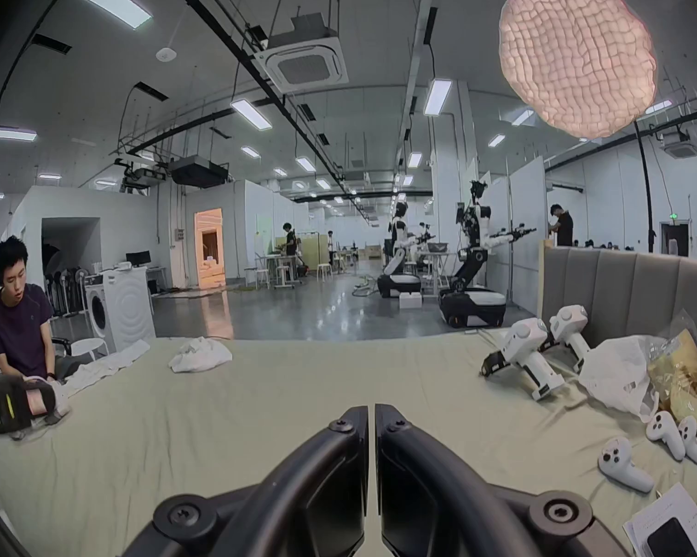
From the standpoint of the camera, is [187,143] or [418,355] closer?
[418,355]

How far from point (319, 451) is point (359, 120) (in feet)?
25.562

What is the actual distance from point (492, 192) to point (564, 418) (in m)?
3.899

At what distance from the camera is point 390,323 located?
285.4cm

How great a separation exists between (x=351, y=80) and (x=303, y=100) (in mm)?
1417

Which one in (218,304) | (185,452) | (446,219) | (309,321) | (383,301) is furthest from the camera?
(446,219)

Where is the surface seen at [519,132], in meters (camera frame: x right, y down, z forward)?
(4.821, -4.394, 5.761)

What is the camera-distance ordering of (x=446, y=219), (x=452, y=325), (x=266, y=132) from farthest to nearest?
1. (x=266, y=132)
2. (x=446, y=219)
3. (x=452, y=325)

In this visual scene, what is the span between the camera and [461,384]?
61.4 centimetres

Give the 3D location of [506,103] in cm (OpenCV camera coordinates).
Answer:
(403.2, -480.8, 512.0)

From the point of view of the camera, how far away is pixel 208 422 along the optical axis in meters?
0.502

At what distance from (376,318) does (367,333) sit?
535 mm

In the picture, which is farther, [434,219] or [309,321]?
[434,219]

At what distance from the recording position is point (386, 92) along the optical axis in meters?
5.505

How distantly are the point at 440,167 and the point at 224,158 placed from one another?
5.896m

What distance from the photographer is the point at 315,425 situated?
50.2cm

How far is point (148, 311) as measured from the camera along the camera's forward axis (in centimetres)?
227.7

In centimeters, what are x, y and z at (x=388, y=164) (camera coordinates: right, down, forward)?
(116.9, -353.1, 755.1)

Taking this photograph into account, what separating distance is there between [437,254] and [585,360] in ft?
12.112

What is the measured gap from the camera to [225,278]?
7.045 meters

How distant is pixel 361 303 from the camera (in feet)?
13.077

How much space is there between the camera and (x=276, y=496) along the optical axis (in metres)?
0.047

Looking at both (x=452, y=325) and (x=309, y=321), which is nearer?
(x=452, y=325)
